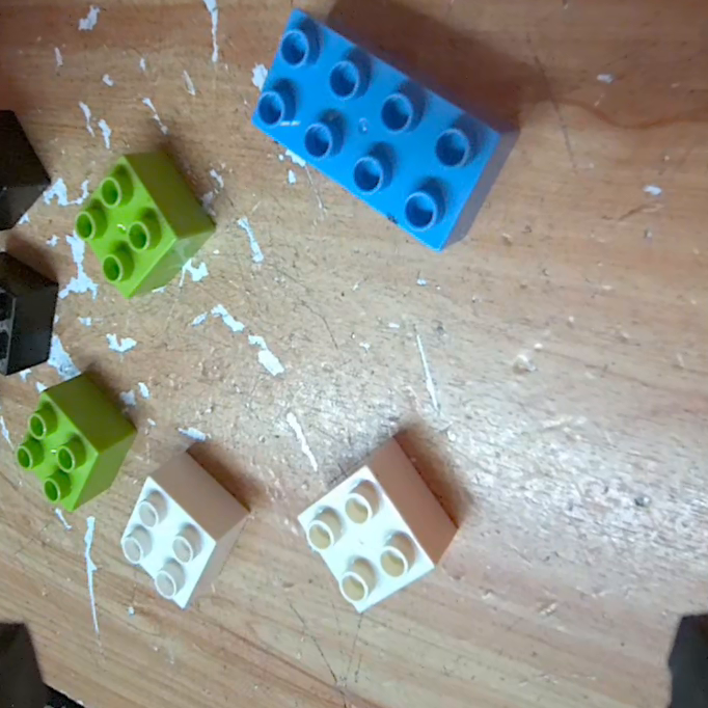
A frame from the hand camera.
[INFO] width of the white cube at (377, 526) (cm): 4
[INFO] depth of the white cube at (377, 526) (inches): 8
